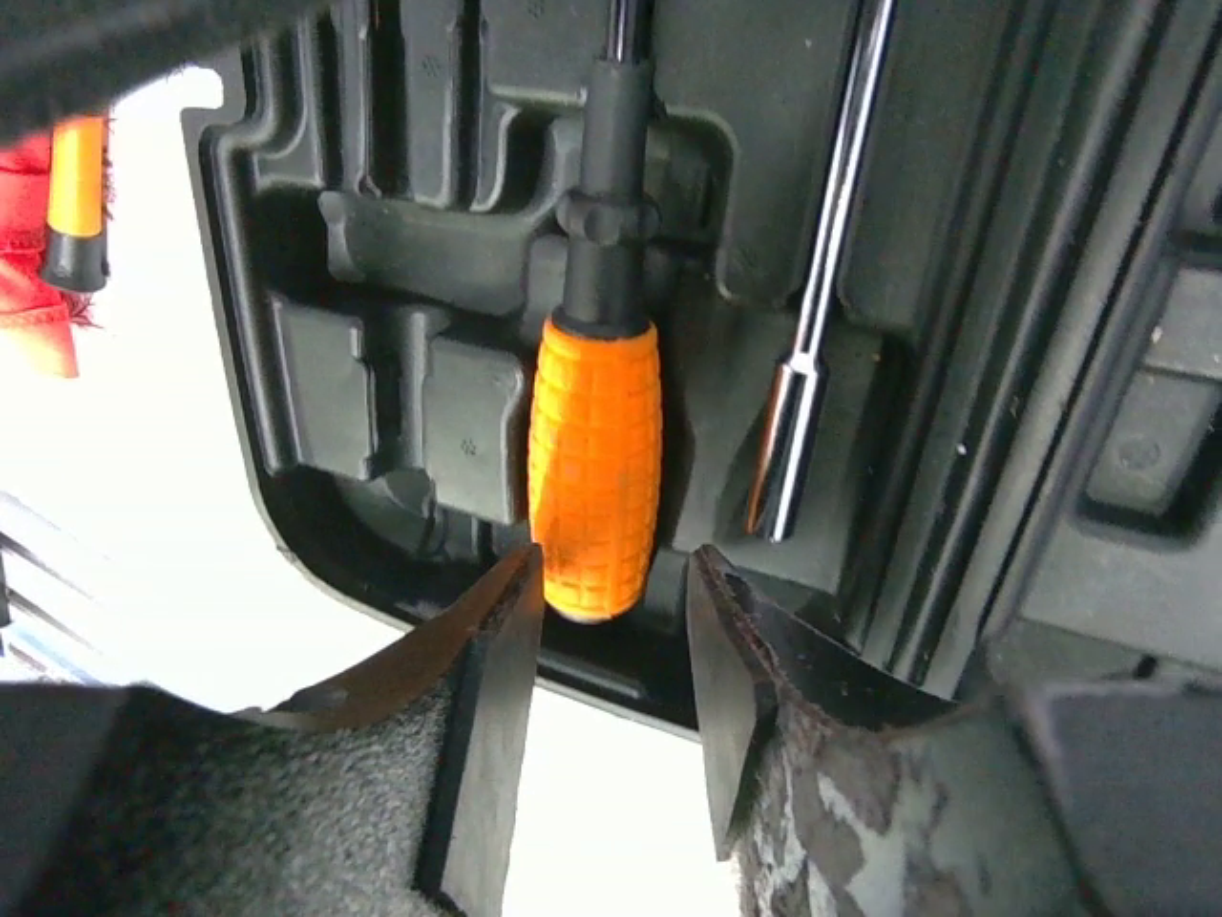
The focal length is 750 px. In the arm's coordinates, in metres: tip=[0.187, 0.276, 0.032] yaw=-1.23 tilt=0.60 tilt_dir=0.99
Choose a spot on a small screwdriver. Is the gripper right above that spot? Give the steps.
Small screwdriver: pixel (799, 383)
Spot straight below the gripper: (614, 560)
Offset right in the picture ≈ 0.032 m
Offset up in the picture ≈ 0.040 m
Picture right, in the arm's axes = (cos(yaw), sin(yaw)) = (cos(-1.23), sin(-1.23)) = (0.334, -0.942)
Picture up, in the arm's axes = (-sin(yaw), cos(yaw)) = (0.942, 0.334)
Move = offset right × picture right + offset up × picture up = 0.032 × (0.334, -0.942) + 0.040 × (0.942, 0.334) = (0.048, -0.017) m
Target = tip + move = (0.187, 0.276) + (0.048, -0.017) = (0.235, 0.259) m
Length of the move = √(0.048² + (-0.017)²) = 0.051 m
Lined up (within 0.02 m)? 0.051 ≥ 0.02, so no
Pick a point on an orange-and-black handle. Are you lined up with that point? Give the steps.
Orange-and-black handle: pixel (596, 411)
Spot straight below the gripper: (614, 560)
Offset right in the picture ≈ -0.001 m
Offset up in the picture ≈ 0.033 m
Picture right, in the arm's axes = (cos(yaw), sin(yaw)) = (cos(-1.23), sin(-1.23)) = (0.334, -0.942)
Picture up, in the arm's axes = (-sin(yaw), cos(yaw)) = (0.942, 0.334)
Move = offset right × picture right + offset up × picture up = -0.001 × (0.334, -0.942) + 0.033 × (0.942, 0.334) = (0.031, 0.012) m
Target = tip + move = (0.187, 0.276) + (0.031, 0.012) = (0.218, 0.288) m
Length of the move = √(0.031² + 0.012²) = 0.033 m
Lined up (within 0.02 m)? 0.033 ≥ 0.02, so no
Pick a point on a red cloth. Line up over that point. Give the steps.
Red cloth: pixel (35, 314)
Spot straight below the gripper: (614, 560)
Offset right in the picture ≈ -0.180 m
Offset up in the picture ≈ 0.034 m
Picture right, in the arm's axes = (cos(yaw), sin(yaw)) = (cos(-1.23), sin(-1.23)) = (0.334, -0.942)
Picture up, in the arm's axes = (-sin(yaw), cos(yaw)) = (0.942, 0.334)
Move = offset right × picture right + offset up × picture up = -0.180 × (0.334, -0.942) + 0.034 × (0.942, 0.334) = (-0.028, 0.181) m
Target = tip + move = (0.187, 0.276) + (-0.028, 0.181) = (0.159, 0.457) m
Length of the move = √((-0.028)² + 0.181²) = 0.183 m
Lined up before moving (within 0.02 m)? 0.183 ≥ 0.02, so no
